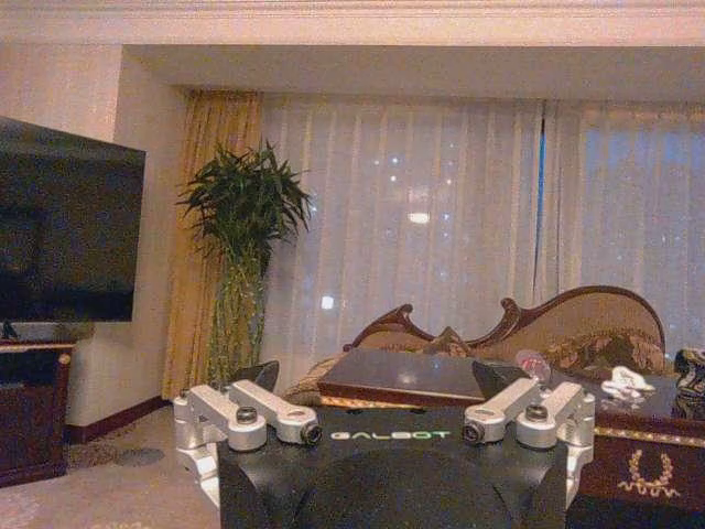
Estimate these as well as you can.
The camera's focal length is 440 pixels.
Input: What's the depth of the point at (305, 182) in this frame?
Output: 3.23 m
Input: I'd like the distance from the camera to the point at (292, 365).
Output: 3.17 m
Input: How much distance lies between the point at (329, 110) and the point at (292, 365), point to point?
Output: 1.90 m
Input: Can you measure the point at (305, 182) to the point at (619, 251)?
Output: 2.26 m
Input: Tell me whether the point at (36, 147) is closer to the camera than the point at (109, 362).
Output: Yep
